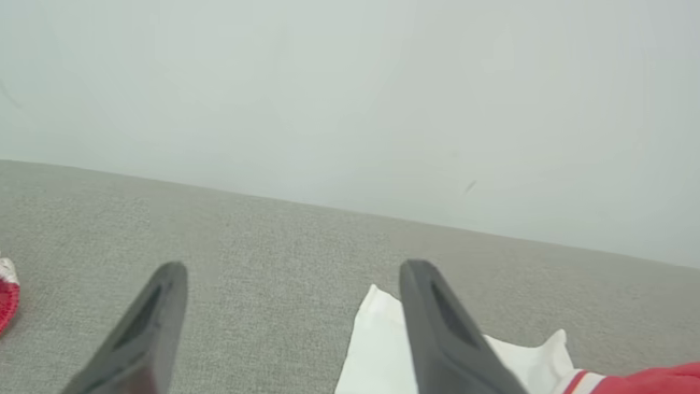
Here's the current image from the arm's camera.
Next, the distance between the surface at <144, 245> and the surface at <431, 176>. Use centimetres.
Approx. 43.2 cm
Which is more close to camera, the surface at <144, 245> or the surface at <230, 325>?
The surface at <230, 325>
What's the as-the-crow-flies distance from the surface at <229, 356> to the surface at <75, 22>? Use centimetres.
Approx. 51.1 cm
Which is further into the scene, the surface at <75, 22> or the surface at <509, 170>?
The surface at <509, 170>
How much extra depth does the surface at <431, 176> have over the surface at <683, 284>? Use centimetres.
Approx. 19.0 cm
